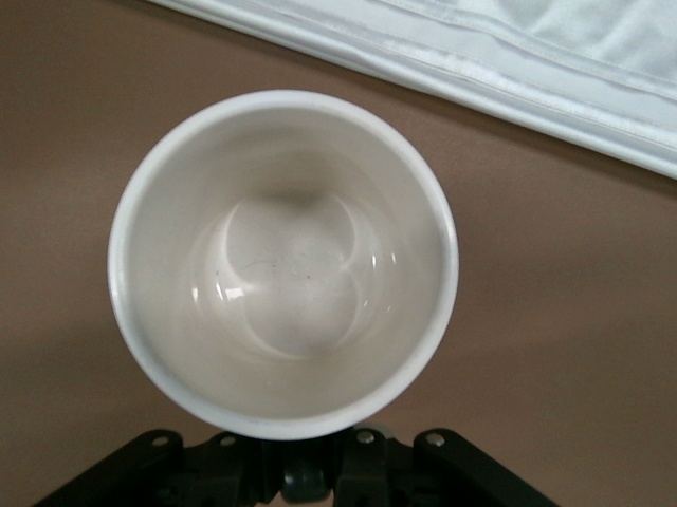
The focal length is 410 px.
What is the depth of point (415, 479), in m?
0.100
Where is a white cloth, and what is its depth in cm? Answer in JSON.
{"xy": [579, 71], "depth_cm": 22.3}
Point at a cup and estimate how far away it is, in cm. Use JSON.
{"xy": [282, 250], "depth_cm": 16.5}
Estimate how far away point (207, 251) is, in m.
0.153
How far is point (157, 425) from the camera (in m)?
0.214
